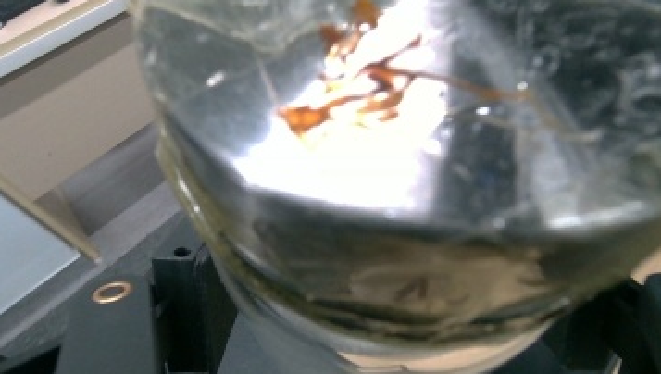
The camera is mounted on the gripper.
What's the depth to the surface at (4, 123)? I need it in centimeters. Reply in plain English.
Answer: The surface at (4, 123) sits 165.2 cm from the camera.
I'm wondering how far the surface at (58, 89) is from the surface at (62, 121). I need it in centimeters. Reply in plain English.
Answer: The surface at (62, 121) and the surface at (58, 89) sit about 14.5 cm from each other.
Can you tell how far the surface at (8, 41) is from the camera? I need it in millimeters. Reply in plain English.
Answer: Measured from the camera, the surface at (8, 41) is 1585 mm away.
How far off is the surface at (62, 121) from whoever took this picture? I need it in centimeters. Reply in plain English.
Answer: Looking through the camera, the surface at (62, 121) is about 178.0 cm away.
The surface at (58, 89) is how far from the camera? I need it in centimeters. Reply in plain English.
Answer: From where the picture was taken, the surface at (58, 89) is about 171.1 cm away.
